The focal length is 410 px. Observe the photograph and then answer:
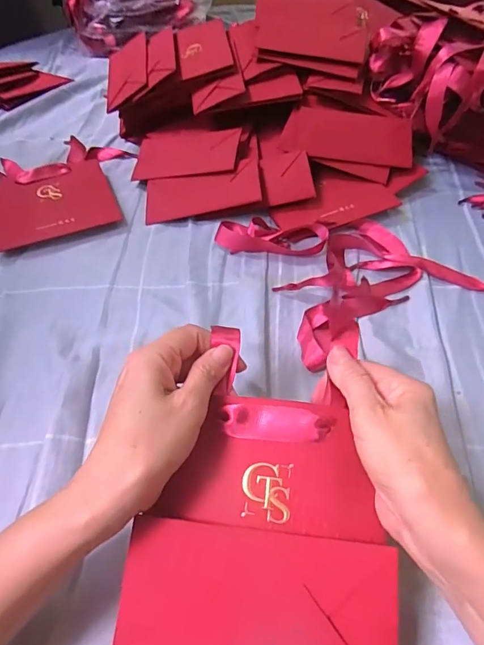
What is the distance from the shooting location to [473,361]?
1.151 ft

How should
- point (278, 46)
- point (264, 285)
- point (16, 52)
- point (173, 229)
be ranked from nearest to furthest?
point (264, 285), point (173, 229), point (278, 46), point (16, 52)

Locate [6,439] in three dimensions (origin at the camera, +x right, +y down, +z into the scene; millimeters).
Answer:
(-181, 90, 314)

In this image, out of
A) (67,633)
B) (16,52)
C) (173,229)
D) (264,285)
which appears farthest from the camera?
(16,52)

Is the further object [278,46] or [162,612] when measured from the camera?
[278,46]

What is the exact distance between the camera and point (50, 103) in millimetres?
686

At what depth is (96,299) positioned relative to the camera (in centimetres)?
40.5

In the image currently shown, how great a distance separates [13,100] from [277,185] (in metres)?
0.502

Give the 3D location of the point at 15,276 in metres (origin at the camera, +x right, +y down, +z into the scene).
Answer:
(-0.241, -0.049, 0.435)

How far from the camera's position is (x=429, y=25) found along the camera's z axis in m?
0.477

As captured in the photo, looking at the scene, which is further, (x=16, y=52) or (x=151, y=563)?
(x=16, y=52)

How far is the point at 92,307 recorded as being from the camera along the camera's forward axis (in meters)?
0.397

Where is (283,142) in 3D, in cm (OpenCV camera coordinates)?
(5.1, -22.2, 50.6)

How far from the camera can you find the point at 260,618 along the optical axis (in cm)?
21.2

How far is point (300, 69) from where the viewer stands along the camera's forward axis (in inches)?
21.09

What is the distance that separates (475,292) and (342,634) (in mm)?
326

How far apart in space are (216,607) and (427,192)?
49.6 cm

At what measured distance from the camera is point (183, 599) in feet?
0.697

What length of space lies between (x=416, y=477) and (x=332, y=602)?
0.247ft

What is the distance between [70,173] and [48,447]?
1.194 ft

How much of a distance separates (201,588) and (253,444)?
7.7 cm

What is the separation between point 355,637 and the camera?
0.658 feet

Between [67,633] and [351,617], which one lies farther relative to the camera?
[67,633]
